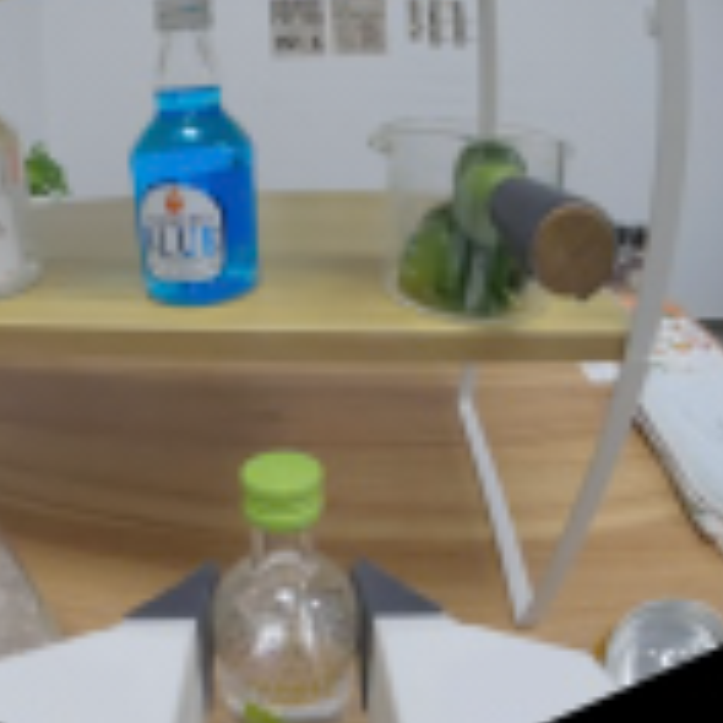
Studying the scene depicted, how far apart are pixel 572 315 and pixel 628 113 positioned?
2155 millimetres

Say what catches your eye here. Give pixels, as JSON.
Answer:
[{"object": "green-capped clear bottle", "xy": [284, 615]}]

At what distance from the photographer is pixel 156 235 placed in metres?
0.148

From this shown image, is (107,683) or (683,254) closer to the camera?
(107,683)

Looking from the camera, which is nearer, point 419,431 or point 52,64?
point 419,431

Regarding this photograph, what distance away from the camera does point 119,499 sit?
296 millimetres

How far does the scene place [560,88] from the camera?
1750 millimetres

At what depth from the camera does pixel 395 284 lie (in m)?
0.171

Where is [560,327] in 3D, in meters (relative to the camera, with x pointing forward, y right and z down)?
(0.157, 0.062, -0.009)

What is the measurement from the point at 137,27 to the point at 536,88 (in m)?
1.504

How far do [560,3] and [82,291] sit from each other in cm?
212.0

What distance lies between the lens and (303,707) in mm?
106

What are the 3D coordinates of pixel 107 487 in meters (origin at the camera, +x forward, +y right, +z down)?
(0.304, -0.156, 0.083)

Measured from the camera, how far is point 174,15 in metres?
0.128

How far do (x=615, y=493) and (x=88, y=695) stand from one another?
1.084 ft

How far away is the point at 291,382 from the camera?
42.6cm

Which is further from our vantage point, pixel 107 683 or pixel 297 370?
pixel 297 370

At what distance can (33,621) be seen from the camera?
141 millimetres
